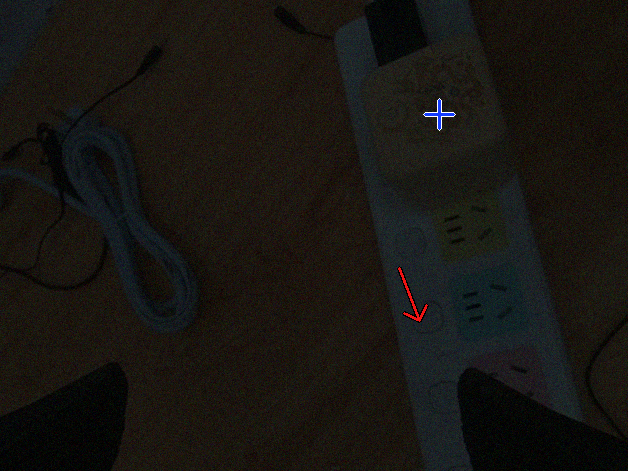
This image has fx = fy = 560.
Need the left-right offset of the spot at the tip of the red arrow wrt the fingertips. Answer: right: 6.5 centimetres
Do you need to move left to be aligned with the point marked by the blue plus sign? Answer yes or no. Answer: no
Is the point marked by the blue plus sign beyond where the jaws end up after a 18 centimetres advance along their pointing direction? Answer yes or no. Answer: no
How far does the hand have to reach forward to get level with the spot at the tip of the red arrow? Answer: 9.9 centimetres
